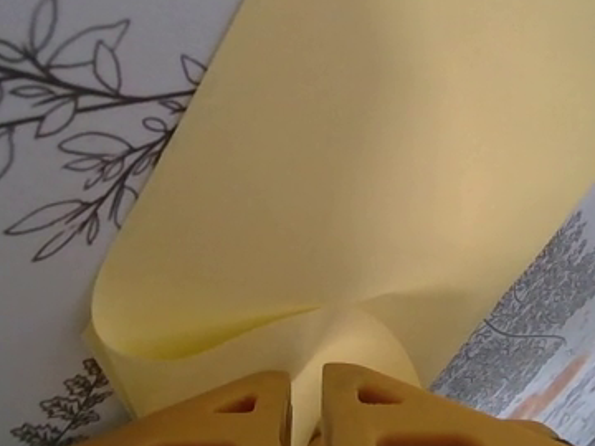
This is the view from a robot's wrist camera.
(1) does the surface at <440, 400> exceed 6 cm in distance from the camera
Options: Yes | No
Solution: Yes
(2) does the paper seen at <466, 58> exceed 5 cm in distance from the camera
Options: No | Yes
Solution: Yes
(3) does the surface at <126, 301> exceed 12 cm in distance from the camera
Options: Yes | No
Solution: No
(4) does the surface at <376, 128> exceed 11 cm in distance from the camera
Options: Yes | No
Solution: No
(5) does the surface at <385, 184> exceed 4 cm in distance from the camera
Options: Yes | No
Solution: Yes
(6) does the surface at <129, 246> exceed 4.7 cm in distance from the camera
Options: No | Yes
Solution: Yes
